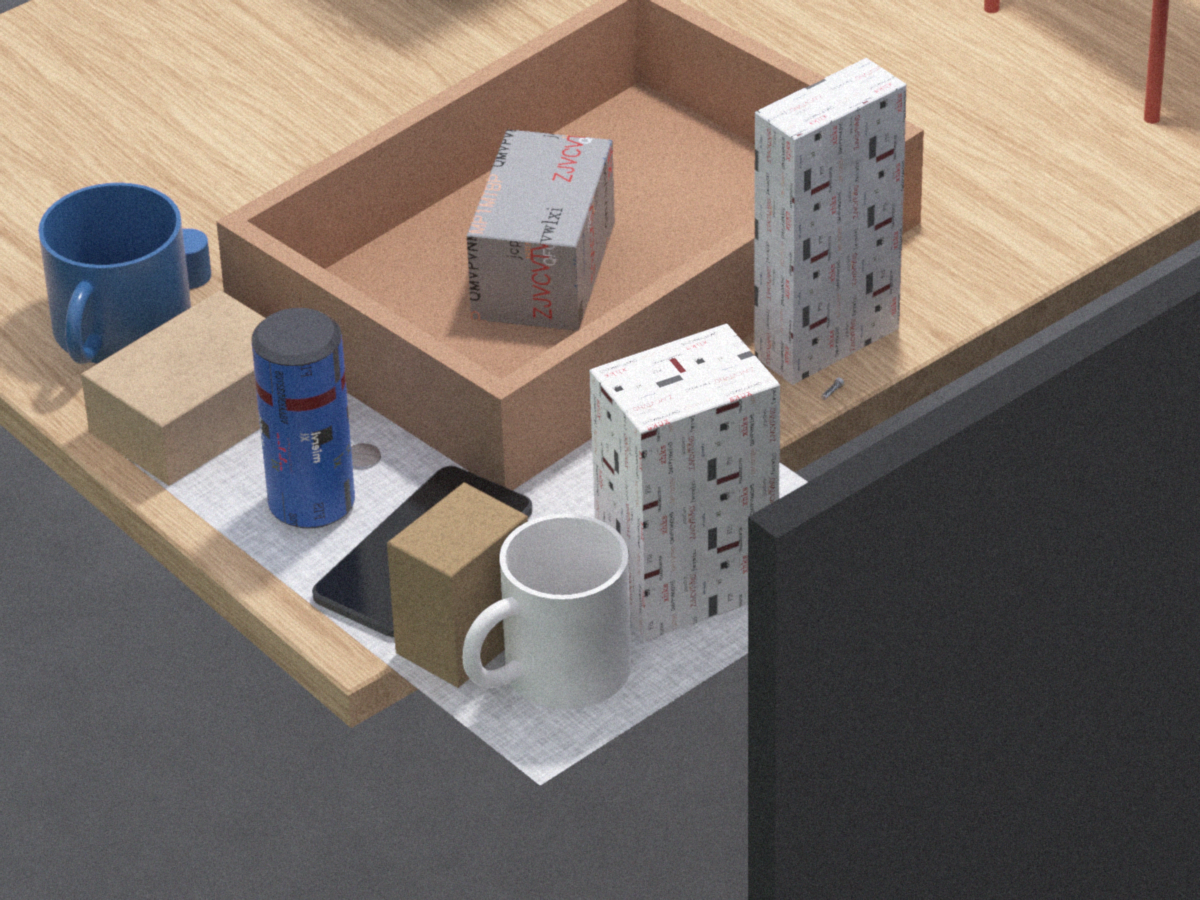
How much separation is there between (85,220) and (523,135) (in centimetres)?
28.8

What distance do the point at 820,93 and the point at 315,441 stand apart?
14.66 inches

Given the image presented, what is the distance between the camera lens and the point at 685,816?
349.5 cm

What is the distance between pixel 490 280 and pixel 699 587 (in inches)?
12.28

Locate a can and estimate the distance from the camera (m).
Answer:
(303,417), 2.355 m

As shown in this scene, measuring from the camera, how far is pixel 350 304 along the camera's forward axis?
246.2 cm

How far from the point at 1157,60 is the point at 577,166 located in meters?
0.41

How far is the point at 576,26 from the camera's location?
269.0 cm

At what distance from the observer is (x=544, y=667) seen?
227.2cm

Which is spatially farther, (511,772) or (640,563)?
(511,772)

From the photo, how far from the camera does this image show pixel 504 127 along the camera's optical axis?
2.68 meters

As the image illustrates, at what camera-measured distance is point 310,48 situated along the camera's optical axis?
281.1cm

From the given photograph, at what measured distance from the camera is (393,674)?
2.32m

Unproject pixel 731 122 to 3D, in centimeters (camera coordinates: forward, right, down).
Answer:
(271.2, 8.9, -22.2)

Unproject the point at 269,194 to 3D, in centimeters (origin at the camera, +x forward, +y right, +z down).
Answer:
(255.2, -21.1, -16.3)

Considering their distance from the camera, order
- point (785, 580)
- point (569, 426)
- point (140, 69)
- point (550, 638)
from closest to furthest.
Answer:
point (785, 580) < point (550, 638) < point (569, 426) < point (140, 69)

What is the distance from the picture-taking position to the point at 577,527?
229.2 centimetres

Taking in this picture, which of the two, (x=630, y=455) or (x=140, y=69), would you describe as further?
(x=140, y=69)
